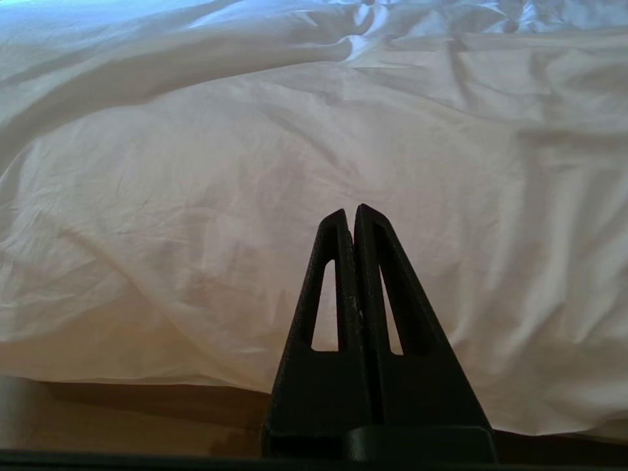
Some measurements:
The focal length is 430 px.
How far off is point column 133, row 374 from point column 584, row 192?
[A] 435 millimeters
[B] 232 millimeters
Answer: A
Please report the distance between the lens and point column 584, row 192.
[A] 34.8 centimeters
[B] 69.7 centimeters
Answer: A
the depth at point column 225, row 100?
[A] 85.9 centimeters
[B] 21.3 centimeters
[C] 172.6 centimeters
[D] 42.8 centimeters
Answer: D
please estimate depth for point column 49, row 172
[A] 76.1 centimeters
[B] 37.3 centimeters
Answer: B
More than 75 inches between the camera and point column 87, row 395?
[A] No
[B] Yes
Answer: A
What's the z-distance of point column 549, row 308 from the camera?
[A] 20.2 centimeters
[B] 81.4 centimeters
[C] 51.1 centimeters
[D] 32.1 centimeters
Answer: D
